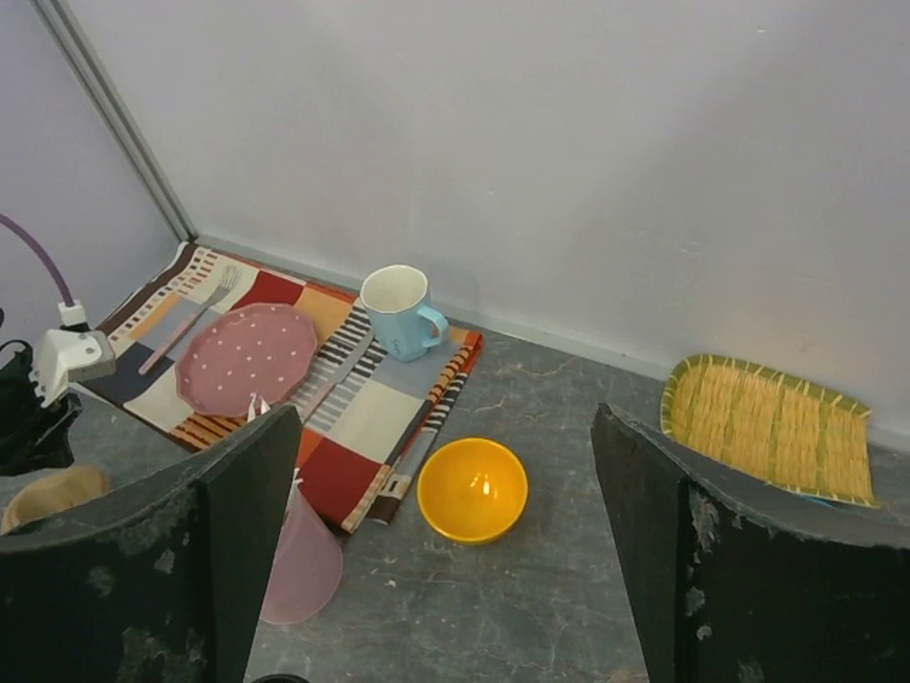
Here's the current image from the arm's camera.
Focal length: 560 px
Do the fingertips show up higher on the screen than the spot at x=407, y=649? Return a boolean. True.
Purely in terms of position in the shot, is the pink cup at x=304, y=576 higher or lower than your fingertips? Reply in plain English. In the shot, the pink cup at x=304, y=576 appears lower than the fingertips.
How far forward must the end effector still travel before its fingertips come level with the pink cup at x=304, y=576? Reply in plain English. Only counting the approach direction, the pink cup at x=304, y=576 is forward of the fingertip plane by 86 mm.
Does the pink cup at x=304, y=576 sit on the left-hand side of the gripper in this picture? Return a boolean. true
